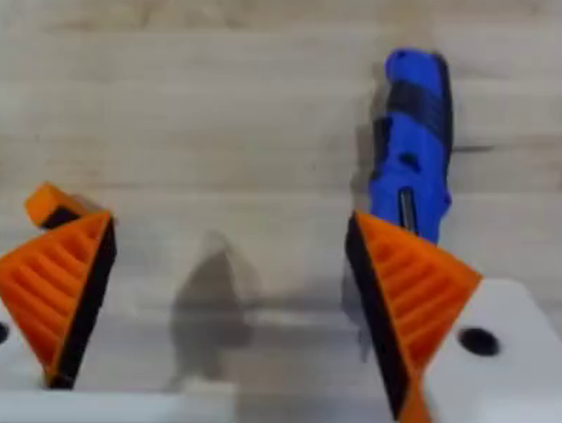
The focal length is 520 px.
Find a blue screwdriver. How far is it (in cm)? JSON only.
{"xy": [415, 145], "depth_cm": 35.5}
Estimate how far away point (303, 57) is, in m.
0.414
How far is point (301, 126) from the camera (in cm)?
40.2
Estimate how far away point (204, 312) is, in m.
0.377
